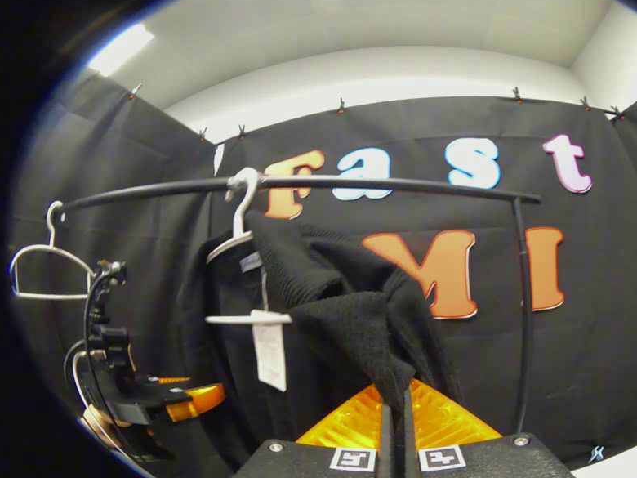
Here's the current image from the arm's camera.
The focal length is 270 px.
which is deeper the surface at [213, 306] or the surface at [421, 226]
Use a full sentence.
In this photo, of the surface at [213, 306] and the surface at [421, 226], the more distant one is the surface at [421, 226].
Estimate depth: the surface at [445, 156]. Give it in metres. Use a full sentence.
The picture puts the surface at [445, 156] at a depth of 0.905 meters.
Distance of the surface at [547, 377] from the lens? Give it in metres. Use a full sentence.
From the lens, the surface at [547, 377] is about 0.498 meters away.
Please report the distance between the lens and the surface at [560, 397]. Give it in metres. Use a full sentence.
In this image, the depth of the surface at [560, 397] is roughly 0.445 meters.
